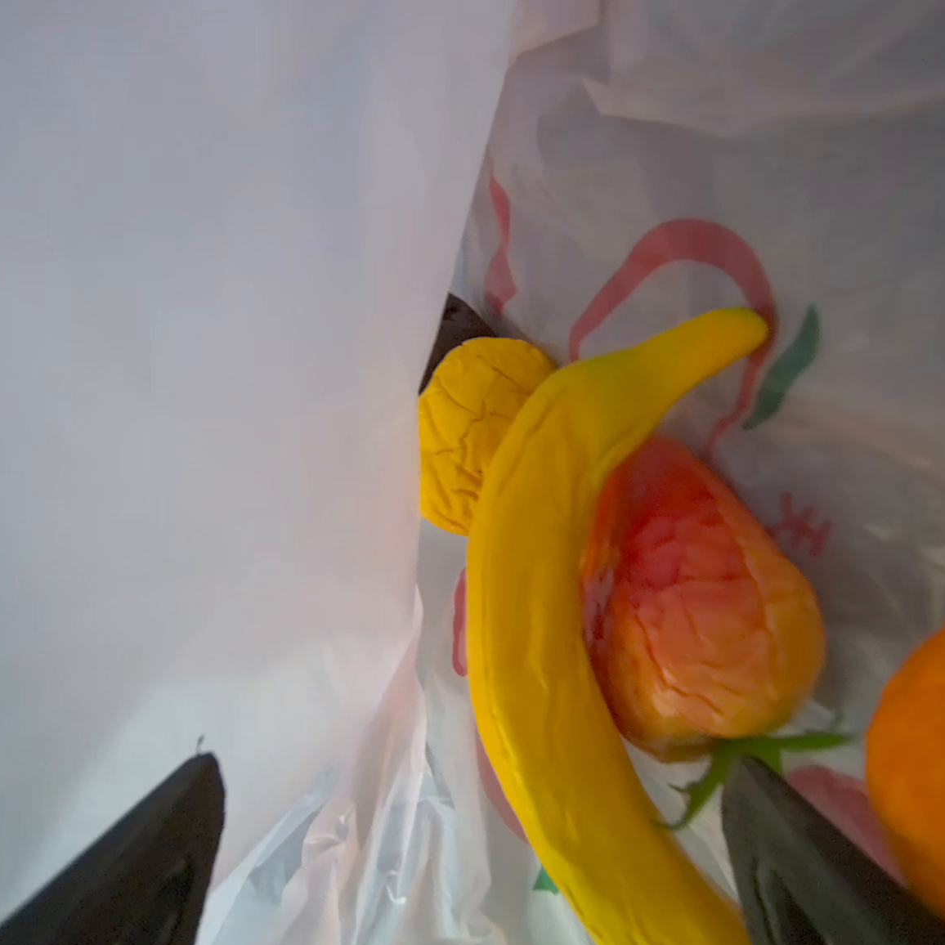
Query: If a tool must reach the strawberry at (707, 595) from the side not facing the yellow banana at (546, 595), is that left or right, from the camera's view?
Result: right
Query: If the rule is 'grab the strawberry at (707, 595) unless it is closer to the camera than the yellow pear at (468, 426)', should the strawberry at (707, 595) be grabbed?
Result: no
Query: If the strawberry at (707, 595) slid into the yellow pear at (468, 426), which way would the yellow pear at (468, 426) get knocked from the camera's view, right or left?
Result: left
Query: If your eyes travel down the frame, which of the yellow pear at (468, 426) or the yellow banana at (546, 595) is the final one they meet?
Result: the yellow banana
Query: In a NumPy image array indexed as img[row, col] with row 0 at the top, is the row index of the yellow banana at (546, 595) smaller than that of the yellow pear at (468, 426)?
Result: no
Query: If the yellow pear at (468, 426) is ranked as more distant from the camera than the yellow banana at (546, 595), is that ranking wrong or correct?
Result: correct
